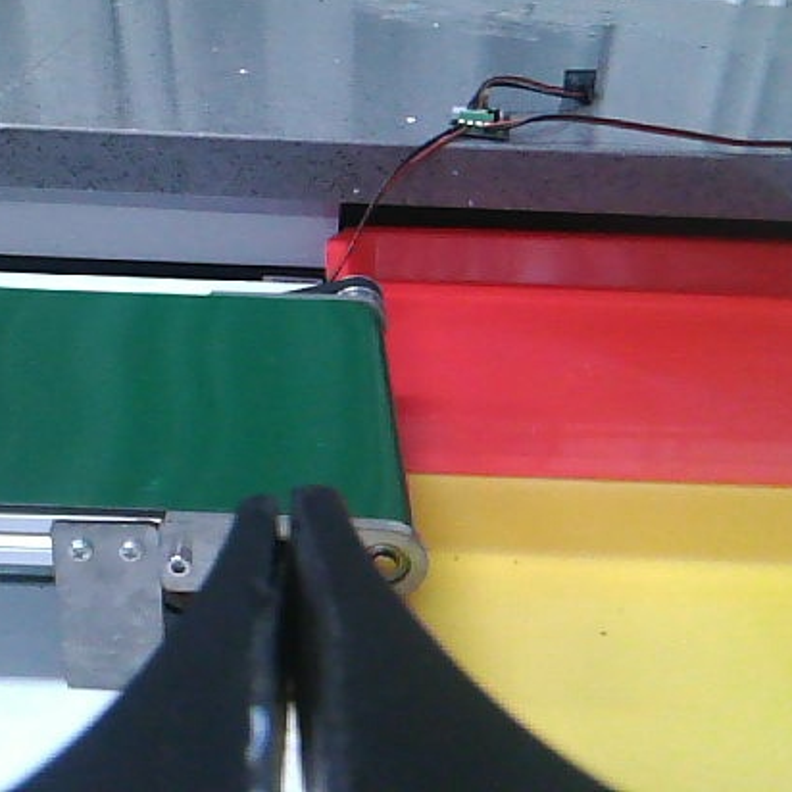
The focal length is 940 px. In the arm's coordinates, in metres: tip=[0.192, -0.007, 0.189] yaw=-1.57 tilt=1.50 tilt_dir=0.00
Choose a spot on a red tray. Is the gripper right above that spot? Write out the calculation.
Red tray: pixel (552, 354)
Where the gripper would land: below the picture
Offset right in the picture ≈ 0.145 m
Offset up in the picture ≈ 0.376 m
Picture right, in the arm's axes = (cos(yaw), sin(yaw)) = (cos(-1.57), sin(-1.57)) = (0.001, -1.000)
Picture up, in the arm's axes = (-sin(yaw), cos(yaw)) = (1.000, 0.001)
Move = offset right × picture right + offset up × picture up = 0.145 × (0.001, -1.000) + 0.376 × (1.000, 0.001) = (0.376, -0.145) m
Goal = tip + move = (0.192, -0.007) + (0.376, -0.145) = (0.568, -0.152) m
Distance to move = √(0.376² + (-0.145)²) = 0.403 m
Lined up (within 0.02 m)? 0.403 ≥ 0.02, so no
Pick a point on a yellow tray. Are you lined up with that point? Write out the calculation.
Yellow tray: pixel (694, 637)
Where the gripper would land: below the picture
Offset right in the picture ≈ 0.143 m
Offset up in the picture ≈ 0.169 m
Picture right, in the arm's axes = (cos(yaw), sin(yaw)) = (cos(-1.57), sin(-1.57)) = (0.001, -1.000)
Picture up, in the arm's axes = (-sin(yaw), cos(yaw)) = (1.000, 0.001)
Move = offset right × picture right + offset up × picture up = 0.143 × (0.001, -1.000) + 0.169 × (1.000, 0.001) = (0.169, -0.143) m
Goal = tip + move = (0.192, -0.007) + (0.169, -0.143) = (0.361, -0.150) m
Distance to move = √(0.169² + (-0.143)²) = 0.221 m
Lined up (within 0.02 m)? 0.221 ≥ 0.02, so no
